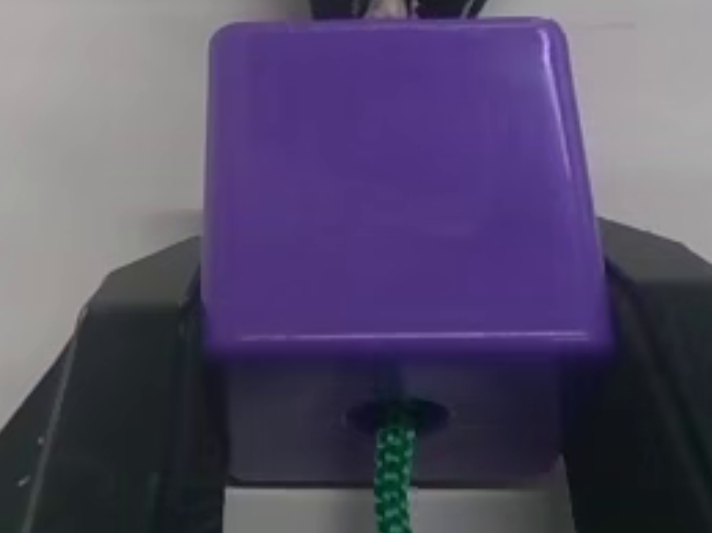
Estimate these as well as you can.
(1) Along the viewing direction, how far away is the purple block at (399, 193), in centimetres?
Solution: Its depth is about 8.0 centimetres.
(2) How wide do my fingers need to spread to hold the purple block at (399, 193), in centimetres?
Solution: Something like 2.8 centimetres.
